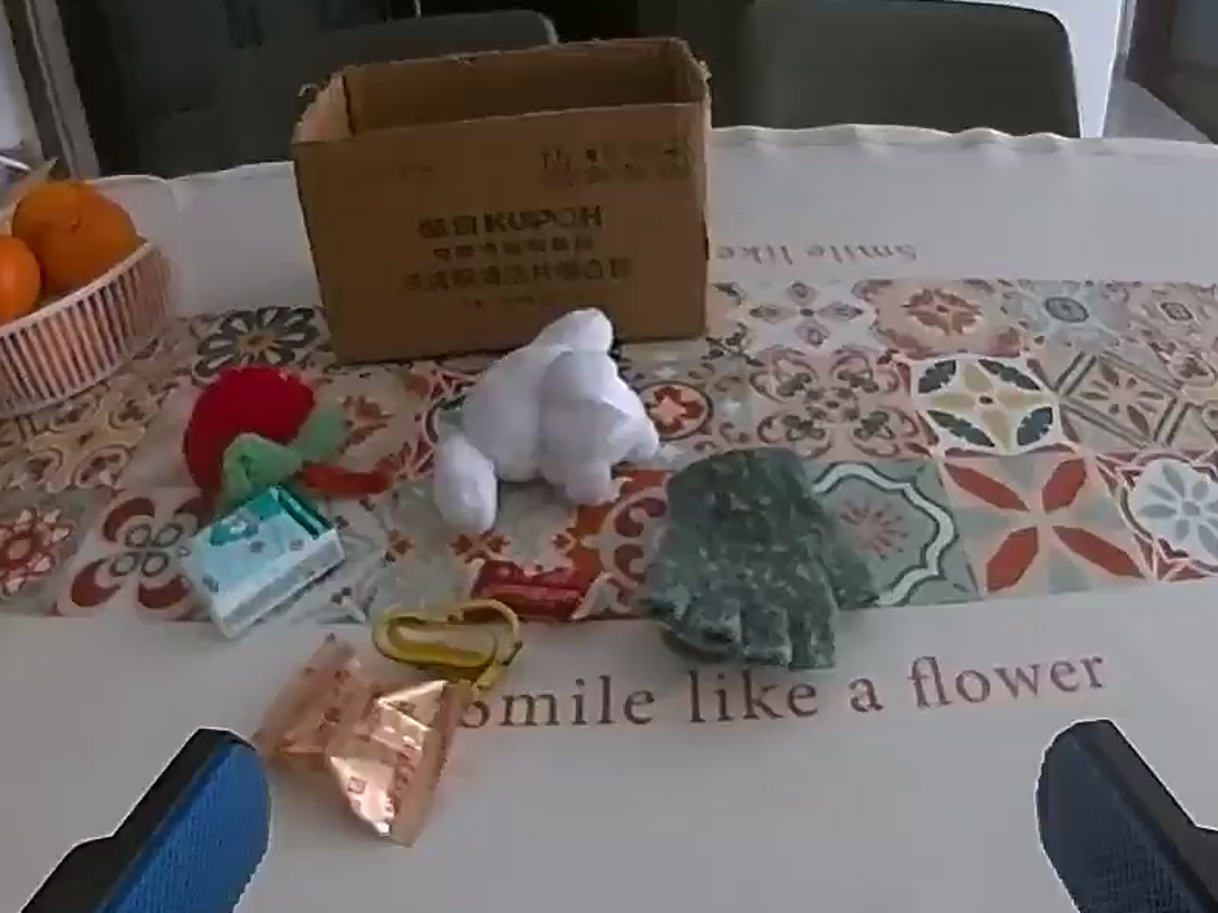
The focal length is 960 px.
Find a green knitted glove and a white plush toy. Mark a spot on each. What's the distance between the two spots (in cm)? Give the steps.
Green knitted glove: pixel (754, 571), depth ≈ 38.6 cm
White plush toy: pixel (556, 410), depth ≈ 45.3 cm
Gap across the image ≈ 11.1 cm
Depth gap = 45.3 − 38.6 = 6.7 cm
Total distance = √(gap across the image² + depth gap²) = √(11.1² + 6.7²) = 13.0 cm
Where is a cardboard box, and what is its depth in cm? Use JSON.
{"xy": [486, 194], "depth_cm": 50.4}
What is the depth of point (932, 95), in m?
0.886
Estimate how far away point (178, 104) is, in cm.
171.0
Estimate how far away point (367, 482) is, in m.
0.486
